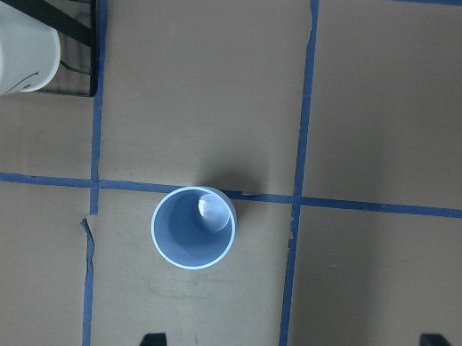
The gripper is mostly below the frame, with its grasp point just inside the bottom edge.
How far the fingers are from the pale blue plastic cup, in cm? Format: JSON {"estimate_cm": 33.6}
